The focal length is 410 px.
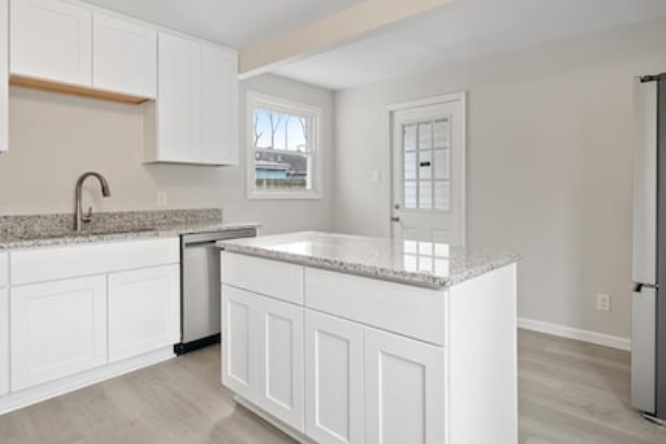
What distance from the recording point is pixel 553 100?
125 inches

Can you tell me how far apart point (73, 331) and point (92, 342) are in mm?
131

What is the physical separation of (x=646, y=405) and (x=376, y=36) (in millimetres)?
2702

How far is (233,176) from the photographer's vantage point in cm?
399

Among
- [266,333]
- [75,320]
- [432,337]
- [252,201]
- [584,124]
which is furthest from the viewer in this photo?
[252,201]

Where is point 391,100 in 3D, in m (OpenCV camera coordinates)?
(0.64, -1.32, 4.32)

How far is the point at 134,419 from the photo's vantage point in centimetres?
226

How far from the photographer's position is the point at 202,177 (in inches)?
147

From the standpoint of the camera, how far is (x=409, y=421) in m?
1.46

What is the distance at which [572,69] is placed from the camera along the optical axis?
121 inches

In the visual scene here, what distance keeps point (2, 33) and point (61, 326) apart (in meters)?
1.72

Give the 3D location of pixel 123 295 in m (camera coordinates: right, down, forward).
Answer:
(-1.33, 0.46, 2.75)

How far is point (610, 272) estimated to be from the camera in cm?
302

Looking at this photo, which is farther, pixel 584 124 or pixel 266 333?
pixel 584 124

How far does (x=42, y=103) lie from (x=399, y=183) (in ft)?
10.2

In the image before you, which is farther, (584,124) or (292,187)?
(292,187)

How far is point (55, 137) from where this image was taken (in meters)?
2.89

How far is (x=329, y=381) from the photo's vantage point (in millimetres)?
1734

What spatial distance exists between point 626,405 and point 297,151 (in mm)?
3589

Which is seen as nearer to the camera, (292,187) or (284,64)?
(284,64)

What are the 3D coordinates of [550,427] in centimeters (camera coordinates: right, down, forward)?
(108, 100, 207)

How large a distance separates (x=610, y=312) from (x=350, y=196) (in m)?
2.76

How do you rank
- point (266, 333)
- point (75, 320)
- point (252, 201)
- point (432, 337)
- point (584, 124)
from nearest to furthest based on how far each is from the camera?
point (432, 337)
point (266, 333)
point (75, 320)
point (584, 124)
point (252, 201)
